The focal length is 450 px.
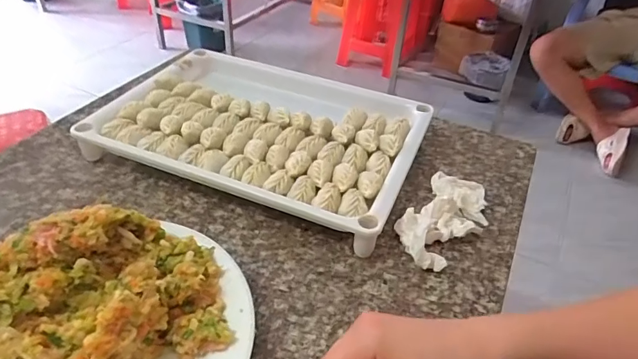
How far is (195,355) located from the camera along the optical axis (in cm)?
35.3

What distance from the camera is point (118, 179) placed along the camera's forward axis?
53.2 cm

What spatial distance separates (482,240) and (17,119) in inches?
42.58

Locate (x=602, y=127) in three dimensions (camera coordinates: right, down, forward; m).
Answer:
(1.126, -0.208, 1.806)

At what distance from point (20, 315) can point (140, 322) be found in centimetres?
8.3

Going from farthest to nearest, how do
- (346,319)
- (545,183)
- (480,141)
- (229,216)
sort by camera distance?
(545,183), (480,141), (229,216), (346,319)

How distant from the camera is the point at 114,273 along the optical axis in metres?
0.385

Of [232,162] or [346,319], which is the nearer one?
[346,319]

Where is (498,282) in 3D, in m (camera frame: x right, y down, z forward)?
(0.175, 0.100, 0.443)

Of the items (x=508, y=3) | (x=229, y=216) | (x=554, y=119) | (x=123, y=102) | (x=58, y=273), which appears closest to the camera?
(x=58, y=273)

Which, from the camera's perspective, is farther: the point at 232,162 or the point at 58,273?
the point at 232,162

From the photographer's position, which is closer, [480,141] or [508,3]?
[480,141]

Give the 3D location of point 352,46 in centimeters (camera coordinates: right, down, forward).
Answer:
(16.8, -66.0, 225.8)

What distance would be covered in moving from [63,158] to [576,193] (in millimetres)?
1702

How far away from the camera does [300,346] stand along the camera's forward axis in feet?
1.254

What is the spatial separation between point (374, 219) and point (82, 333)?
10.21 inches

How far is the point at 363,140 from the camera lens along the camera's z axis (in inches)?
21.11

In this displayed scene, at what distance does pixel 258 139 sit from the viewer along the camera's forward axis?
533 millimetres

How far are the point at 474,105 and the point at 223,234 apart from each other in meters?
1.820

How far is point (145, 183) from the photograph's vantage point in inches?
20.75

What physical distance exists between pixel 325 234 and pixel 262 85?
0.297 meters

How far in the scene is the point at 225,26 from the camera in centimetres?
210.3

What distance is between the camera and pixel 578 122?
6.180ft
